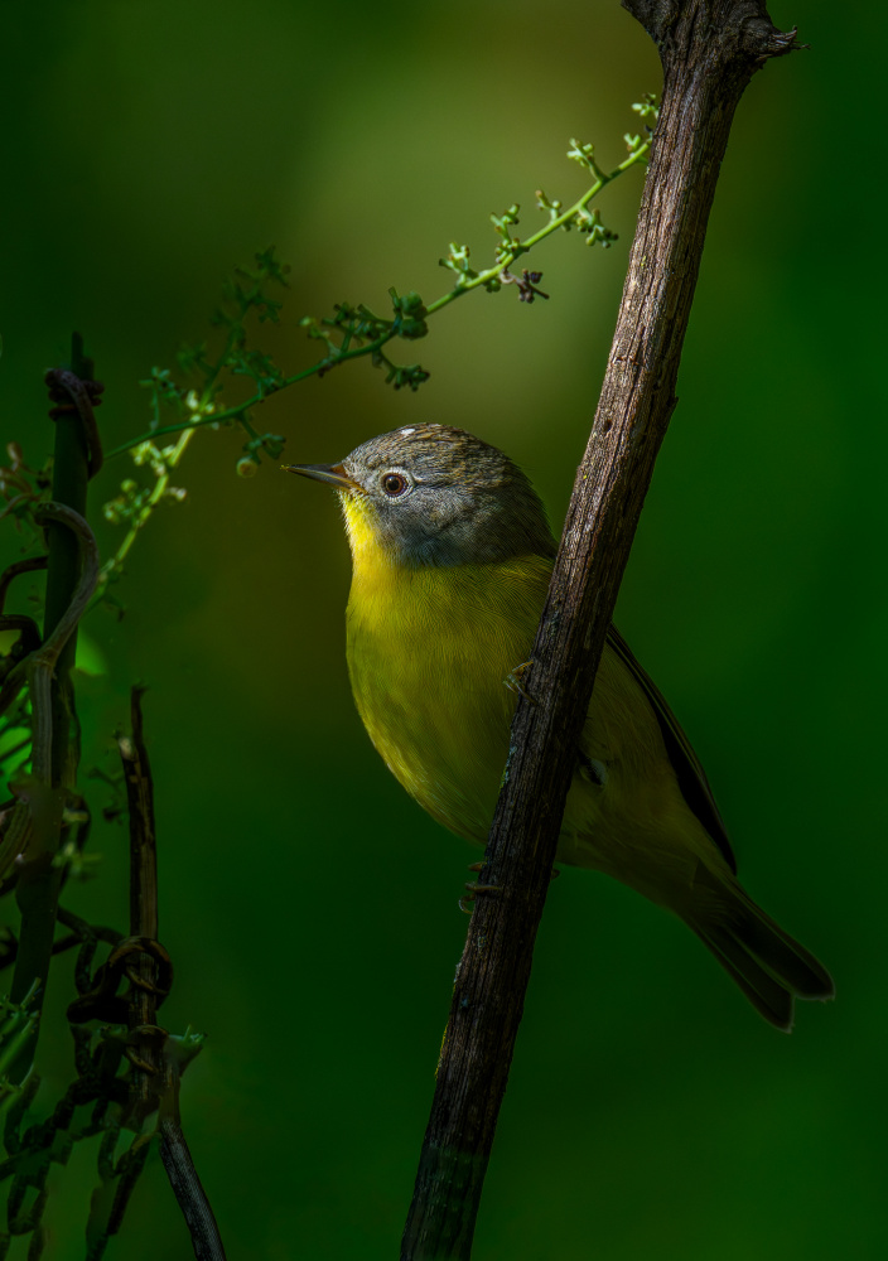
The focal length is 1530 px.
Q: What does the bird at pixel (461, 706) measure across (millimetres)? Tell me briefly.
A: Best guess: 37 millimetres.
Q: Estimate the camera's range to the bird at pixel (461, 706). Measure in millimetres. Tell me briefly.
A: 201 millimetres or so.
